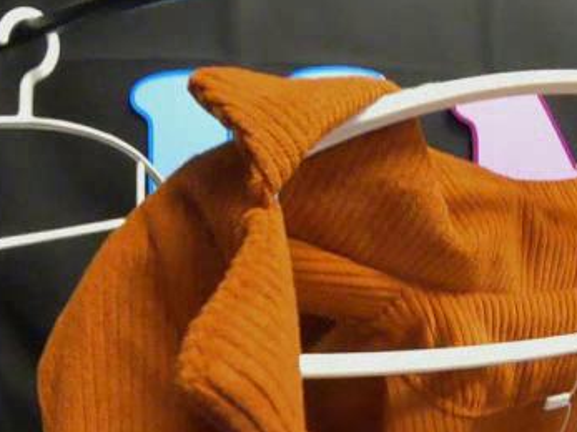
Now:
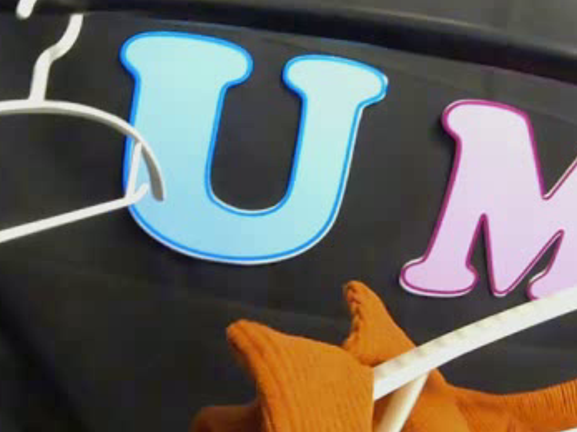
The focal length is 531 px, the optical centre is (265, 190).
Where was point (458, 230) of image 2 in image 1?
hidden
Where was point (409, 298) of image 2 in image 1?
hidden
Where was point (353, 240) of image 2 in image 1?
hidden
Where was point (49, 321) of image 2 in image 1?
hidden
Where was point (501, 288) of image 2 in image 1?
hidden
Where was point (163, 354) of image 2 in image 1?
hidden
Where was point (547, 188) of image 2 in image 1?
out of view
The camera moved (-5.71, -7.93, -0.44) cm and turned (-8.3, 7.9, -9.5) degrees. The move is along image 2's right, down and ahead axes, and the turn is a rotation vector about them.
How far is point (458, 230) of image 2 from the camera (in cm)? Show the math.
In image 1: hidden, so can't triangulate
Depth ≈ 70.3 cm
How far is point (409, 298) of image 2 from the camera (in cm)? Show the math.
In image 1: hidden, so can't triangulate
Depth ≈ 73.0 cm
